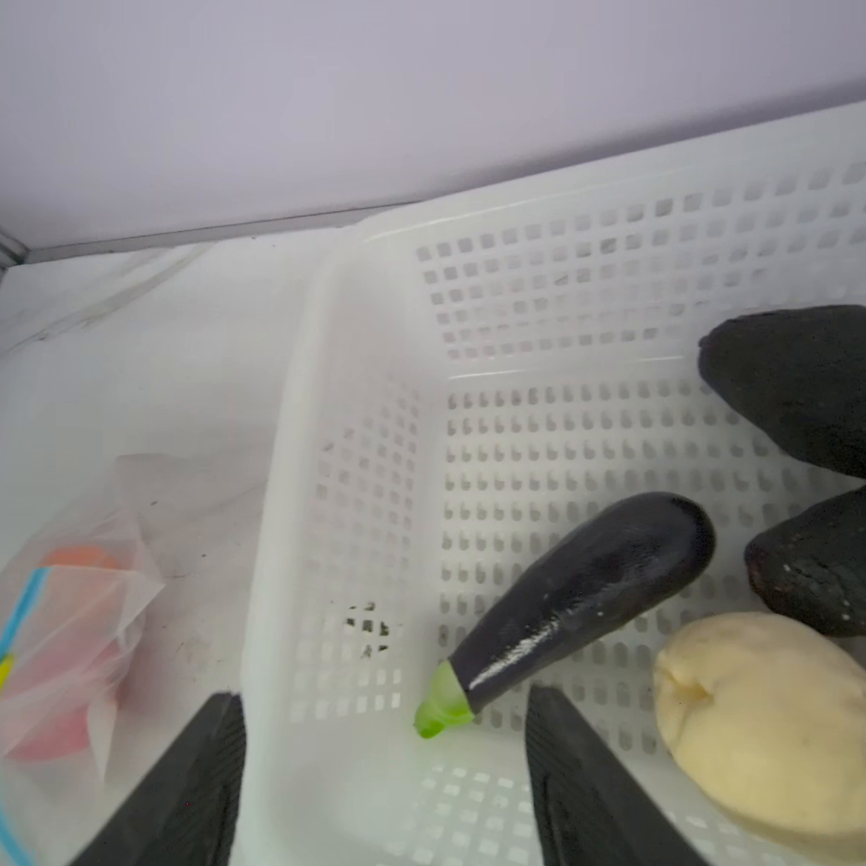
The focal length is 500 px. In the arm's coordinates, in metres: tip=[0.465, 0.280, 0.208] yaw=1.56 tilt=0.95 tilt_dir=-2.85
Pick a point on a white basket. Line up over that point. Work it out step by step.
White basket: at (338, 461)
Where the gripper would land: (507, 687)
Error right in the image: about -0.057 m
Error up in the image: about 0.089 m
Image right, in the arm's axes = (cos(yaw), sin(yaw)) = (cos(1.56), sin(1.56)) = (0.011, 1.000)
Image up, in the arm's axes = (-sin(yaw), cos(yaw)) = (-1.000, 0.011)
Move = error right * image right + error up * image up = -0.057 * (0.011, 1.000) + 0.089 * (-1.000, 0.011) = (-0.090, -0.056) m
Target = tip + move = (0.465, 0.280) + (-0.090, -0.056) = (0.375, 0.224) m
Distance to move = sqrt((-0.090)^2 + (-0.056)^2) = 0.106 m
Lined up before the move (within 0.02 m)? 0.106 >= 0.02, so no
